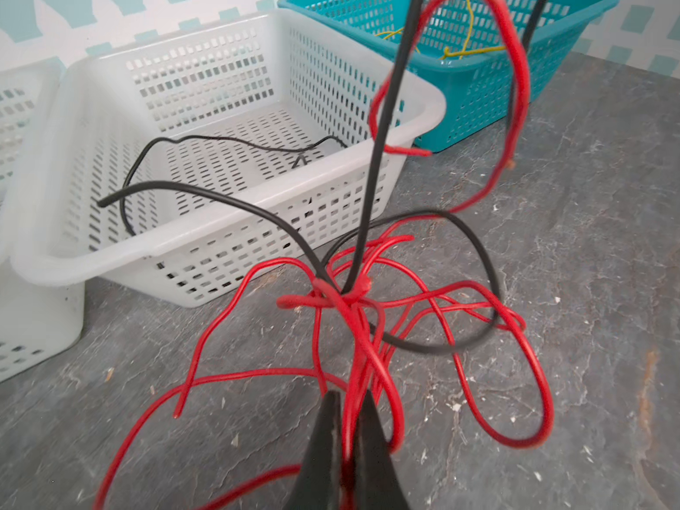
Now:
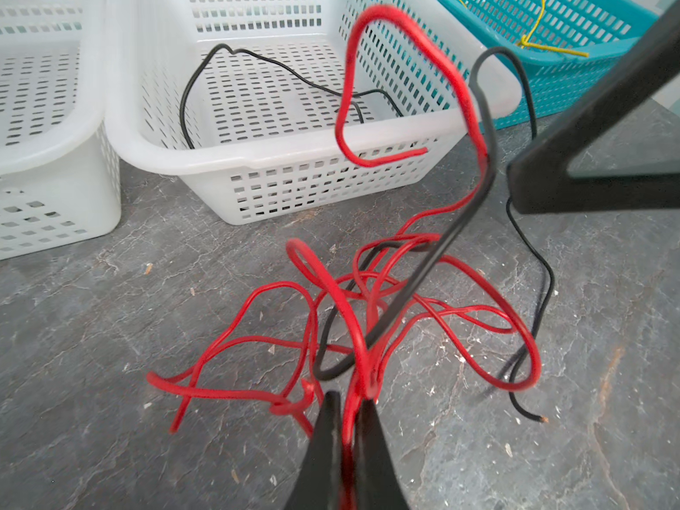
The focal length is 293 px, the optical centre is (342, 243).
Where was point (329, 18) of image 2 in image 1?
[279, 86]
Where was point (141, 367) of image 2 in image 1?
[95, 492]
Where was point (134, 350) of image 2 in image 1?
[89, 472]
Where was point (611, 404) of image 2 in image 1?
[659, 428]
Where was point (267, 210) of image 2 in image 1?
[219, 285]
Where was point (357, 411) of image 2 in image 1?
on the gripper
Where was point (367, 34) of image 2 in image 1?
[311, 89]
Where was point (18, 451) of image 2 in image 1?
out of view
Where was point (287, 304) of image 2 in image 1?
[251, 382]
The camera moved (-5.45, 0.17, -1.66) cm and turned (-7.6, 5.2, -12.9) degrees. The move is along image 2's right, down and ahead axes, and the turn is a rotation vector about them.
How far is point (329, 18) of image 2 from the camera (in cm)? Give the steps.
Match in image 1: (279, 86)
Lens distortion: small, but non-square pixels can throw off triangulation
Depth ≈ 40.7 cm
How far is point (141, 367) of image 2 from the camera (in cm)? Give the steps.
Match in image 1: (95, 492)
Lens distortion: small, but non-square pixels can throw off triangulation
Depth ≈ 18.4 cm
